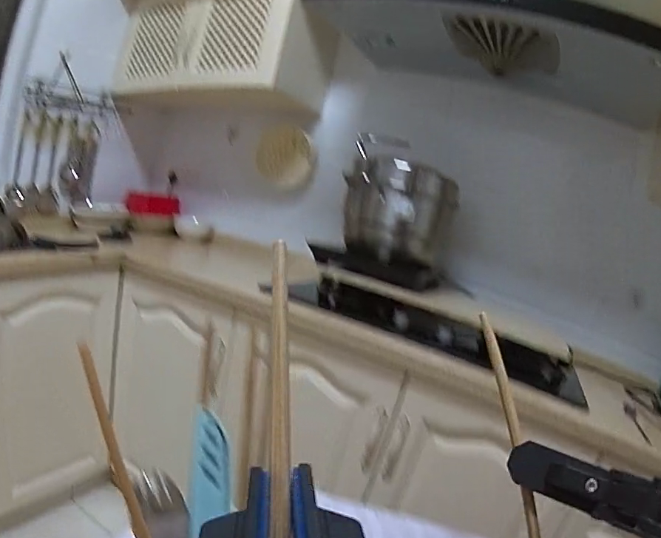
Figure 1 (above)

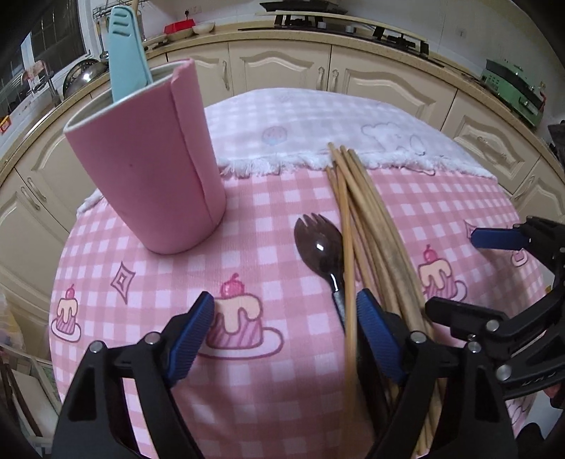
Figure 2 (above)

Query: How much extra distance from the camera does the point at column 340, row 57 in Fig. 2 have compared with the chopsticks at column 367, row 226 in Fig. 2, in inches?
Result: 13.7
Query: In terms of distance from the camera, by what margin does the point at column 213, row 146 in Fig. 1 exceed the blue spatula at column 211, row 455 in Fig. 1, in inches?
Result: 59.1
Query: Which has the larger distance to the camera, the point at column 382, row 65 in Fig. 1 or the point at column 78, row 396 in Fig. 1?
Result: point at column 382, row 65 in Fig. 1
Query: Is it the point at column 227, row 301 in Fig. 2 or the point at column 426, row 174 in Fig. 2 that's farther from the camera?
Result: point at column 426, row 174 in Fig. 2
